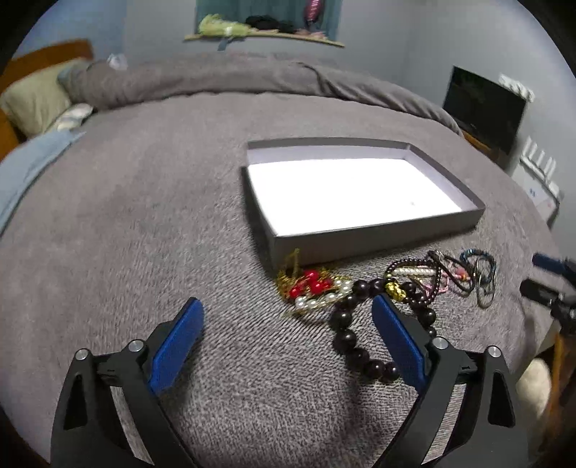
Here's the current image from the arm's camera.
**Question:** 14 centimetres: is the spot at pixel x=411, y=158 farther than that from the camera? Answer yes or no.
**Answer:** Yes

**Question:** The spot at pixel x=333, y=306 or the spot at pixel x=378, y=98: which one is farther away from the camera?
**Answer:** The spot at pixel x=378, y=98

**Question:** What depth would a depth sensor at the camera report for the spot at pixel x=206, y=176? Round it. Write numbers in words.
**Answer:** Twenty-six centimetres

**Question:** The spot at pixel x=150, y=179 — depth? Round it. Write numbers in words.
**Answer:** Twenty-five centimetres

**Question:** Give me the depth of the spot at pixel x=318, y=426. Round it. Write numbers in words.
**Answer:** Ten centimetres

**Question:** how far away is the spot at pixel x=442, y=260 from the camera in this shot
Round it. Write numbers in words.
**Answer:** Eighteen centimetres

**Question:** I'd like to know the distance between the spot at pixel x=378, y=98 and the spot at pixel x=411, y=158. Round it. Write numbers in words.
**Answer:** Fifty-six centimetres

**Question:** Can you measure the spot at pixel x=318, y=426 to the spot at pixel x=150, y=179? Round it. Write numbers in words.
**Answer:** Thirty-two centimetres

